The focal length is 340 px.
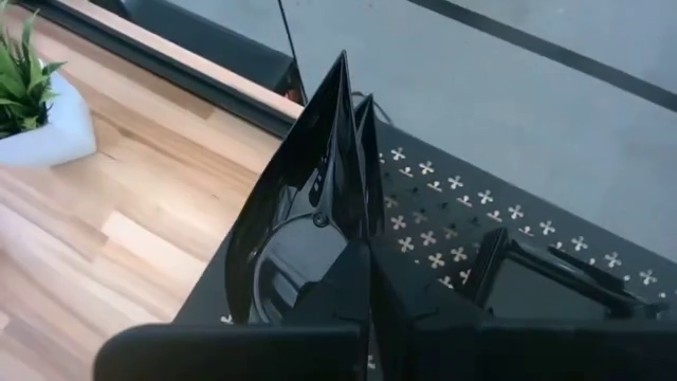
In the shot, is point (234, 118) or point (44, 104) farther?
point (234, 118)

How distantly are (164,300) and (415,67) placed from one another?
4.085ft

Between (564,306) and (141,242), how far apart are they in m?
0.317

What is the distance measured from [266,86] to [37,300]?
573 millimetres

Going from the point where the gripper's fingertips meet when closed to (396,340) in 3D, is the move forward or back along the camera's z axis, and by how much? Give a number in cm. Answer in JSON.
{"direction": "back", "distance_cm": 3.6}

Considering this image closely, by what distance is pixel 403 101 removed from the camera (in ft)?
4.161

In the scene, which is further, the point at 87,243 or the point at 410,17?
the point at 410,17

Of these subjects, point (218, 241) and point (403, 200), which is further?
point (218, 241)

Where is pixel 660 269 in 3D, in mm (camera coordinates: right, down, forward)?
(151, 35, 158)

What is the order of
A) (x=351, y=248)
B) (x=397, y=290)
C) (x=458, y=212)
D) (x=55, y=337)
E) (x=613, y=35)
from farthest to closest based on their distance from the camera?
(x=613, y=35) > (x=55, y=337) > (x=458, y=212) > (x=351, y=248) > (x=397, y=290)

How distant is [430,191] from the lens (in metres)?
0.172

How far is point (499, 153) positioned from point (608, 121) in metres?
0.425

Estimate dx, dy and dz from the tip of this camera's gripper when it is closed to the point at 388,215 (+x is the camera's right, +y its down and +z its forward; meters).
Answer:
(0.016, -0.007, 0.061)

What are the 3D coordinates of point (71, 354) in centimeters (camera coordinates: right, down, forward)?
(-22.1, 13.4, 28.4)

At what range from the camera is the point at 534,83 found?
1.272m

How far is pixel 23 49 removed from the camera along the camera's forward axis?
249 mm

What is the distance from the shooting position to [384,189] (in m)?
0.173

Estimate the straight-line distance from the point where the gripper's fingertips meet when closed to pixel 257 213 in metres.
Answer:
0.044

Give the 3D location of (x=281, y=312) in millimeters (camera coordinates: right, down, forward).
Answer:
(-20, 45, 128)

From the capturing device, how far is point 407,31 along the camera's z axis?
1.347m

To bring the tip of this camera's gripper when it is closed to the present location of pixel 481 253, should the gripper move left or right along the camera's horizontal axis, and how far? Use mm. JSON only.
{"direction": "right", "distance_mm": 53}

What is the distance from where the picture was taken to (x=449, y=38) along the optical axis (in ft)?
4.372

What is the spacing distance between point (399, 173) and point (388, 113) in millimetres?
1128

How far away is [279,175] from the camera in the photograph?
0.408 feet

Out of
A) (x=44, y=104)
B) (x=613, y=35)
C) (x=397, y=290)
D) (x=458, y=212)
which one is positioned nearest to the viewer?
(x=397, y=290)

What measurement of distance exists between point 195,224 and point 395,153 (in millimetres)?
211

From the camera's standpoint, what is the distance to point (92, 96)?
1.139ft
